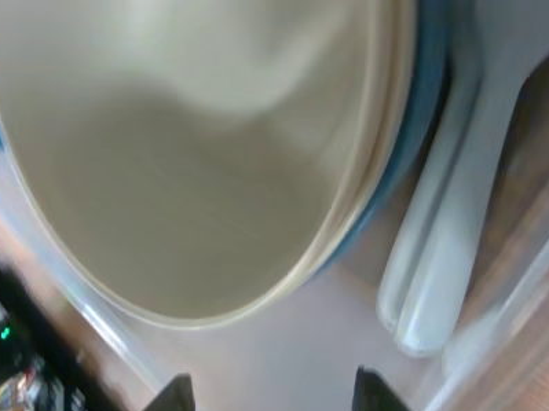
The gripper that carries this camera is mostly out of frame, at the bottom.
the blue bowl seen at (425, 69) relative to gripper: 4.0 centimeters right, then 6.3 centimeters up, then 4.6 centimeters forward
